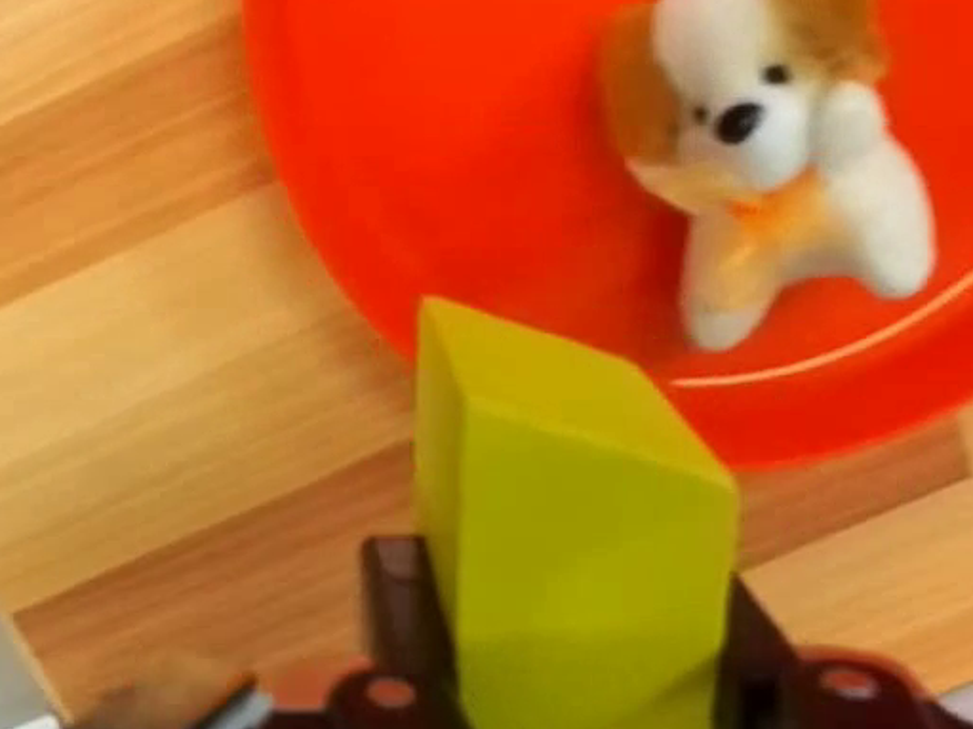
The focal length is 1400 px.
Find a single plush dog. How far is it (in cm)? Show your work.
Position in the image: (777, 151)
Edge pixels: (629, 169), (881, 95)
Size in the image = sqrt((881 - 629)^2 + (169 - 95)^2) = 263 px
True size: about 4.3 cm
Depth = focal length * true size / size in the image = 1400 * 4.3 / 263 = 22.9 cm
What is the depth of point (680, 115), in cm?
23.7
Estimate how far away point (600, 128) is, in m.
0.262
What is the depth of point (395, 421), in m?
0.283
